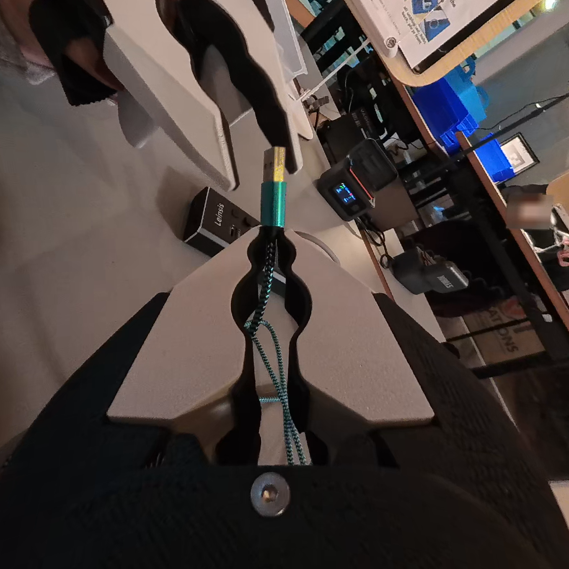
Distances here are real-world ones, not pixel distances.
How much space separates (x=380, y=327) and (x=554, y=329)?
1736mm

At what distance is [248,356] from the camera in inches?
3.08

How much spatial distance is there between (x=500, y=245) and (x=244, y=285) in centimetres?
172.0

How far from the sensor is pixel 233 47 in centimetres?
13.6

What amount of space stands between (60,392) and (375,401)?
6.4 centimetres

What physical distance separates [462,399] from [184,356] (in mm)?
59

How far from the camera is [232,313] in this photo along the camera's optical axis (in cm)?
8.9

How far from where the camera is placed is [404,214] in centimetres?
61.2

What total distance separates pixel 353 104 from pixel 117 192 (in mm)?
2541

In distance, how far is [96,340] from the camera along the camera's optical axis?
183mm

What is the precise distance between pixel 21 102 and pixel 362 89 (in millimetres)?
2671

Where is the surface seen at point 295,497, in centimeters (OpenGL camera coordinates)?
(0.1, -3.1, -5.3)

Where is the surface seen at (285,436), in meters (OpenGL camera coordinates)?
(0.000, -0.107, -0.250)

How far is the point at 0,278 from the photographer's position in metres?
0.158

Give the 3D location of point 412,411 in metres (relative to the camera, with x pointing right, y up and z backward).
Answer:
(0.024, -0.024, -0.069)

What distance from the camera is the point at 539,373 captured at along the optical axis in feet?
11.043

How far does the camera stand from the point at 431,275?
1.748ft

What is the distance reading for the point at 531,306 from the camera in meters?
1.471
